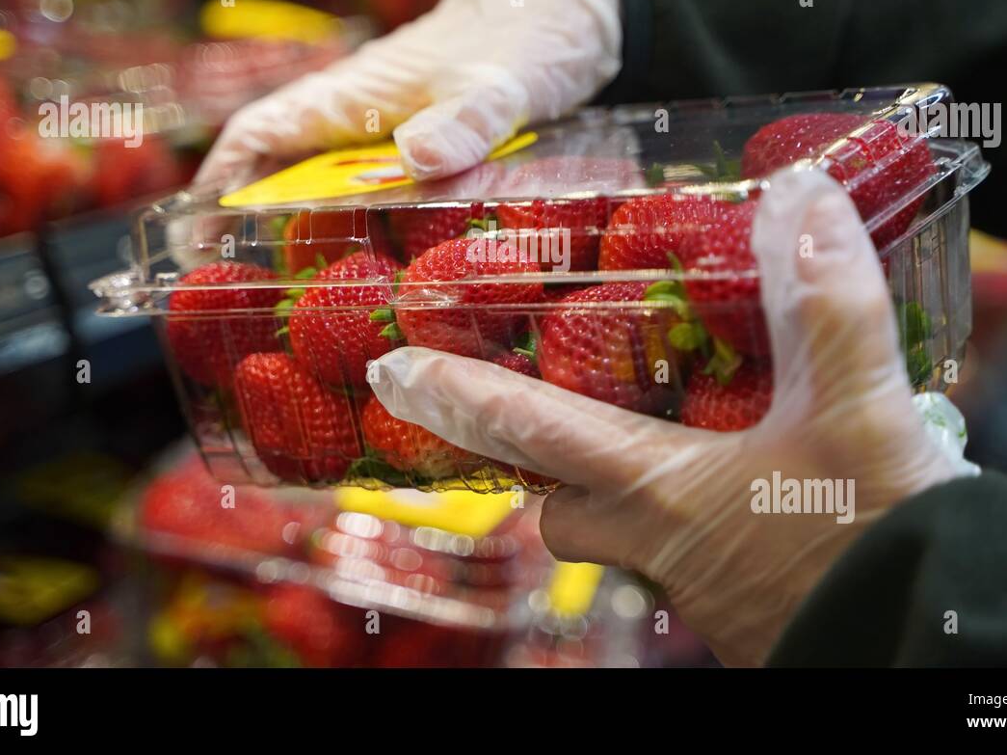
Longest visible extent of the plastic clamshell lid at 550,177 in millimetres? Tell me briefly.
My estimate is 199mm.
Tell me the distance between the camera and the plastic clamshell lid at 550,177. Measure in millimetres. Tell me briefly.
I'd say 367mm.
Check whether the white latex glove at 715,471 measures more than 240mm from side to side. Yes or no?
No
